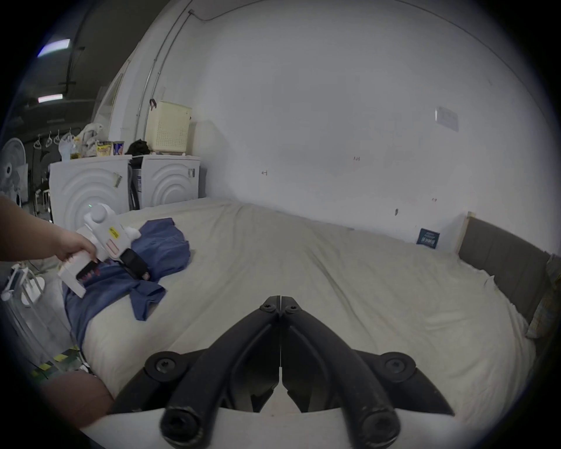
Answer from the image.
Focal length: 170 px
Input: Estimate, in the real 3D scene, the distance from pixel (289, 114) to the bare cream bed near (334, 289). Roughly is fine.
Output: 116cm
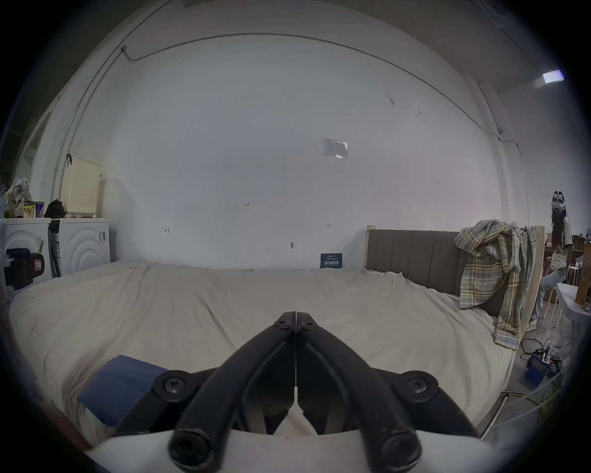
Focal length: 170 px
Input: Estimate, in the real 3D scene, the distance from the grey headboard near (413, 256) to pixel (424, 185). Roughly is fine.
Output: 120cm
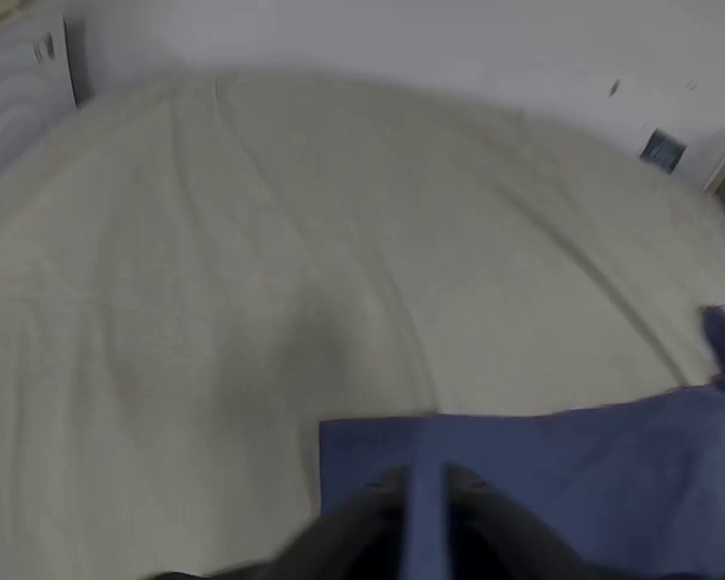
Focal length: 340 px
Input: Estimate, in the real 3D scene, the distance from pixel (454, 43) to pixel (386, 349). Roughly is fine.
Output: 84cm
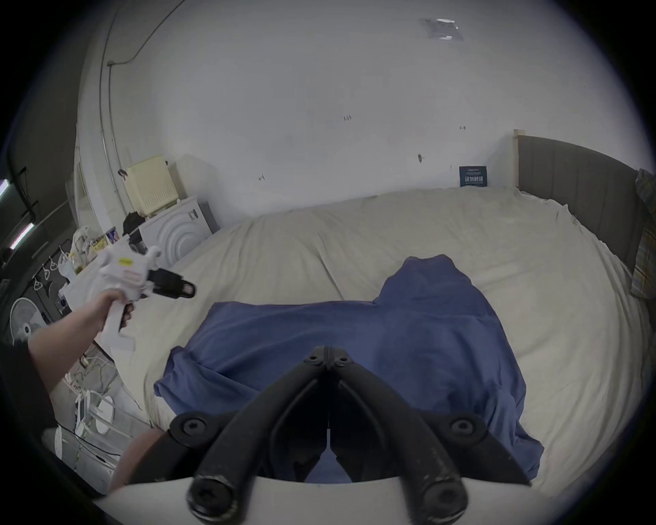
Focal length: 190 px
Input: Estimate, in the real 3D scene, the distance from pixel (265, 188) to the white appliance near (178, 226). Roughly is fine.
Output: 70cm
